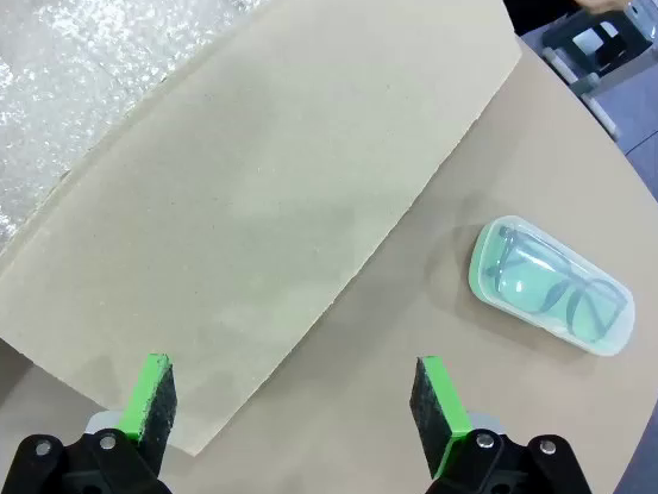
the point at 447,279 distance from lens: 27.1 cm
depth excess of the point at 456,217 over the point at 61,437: 7.2 cm
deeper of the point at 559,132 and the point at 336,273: The point at 559,132
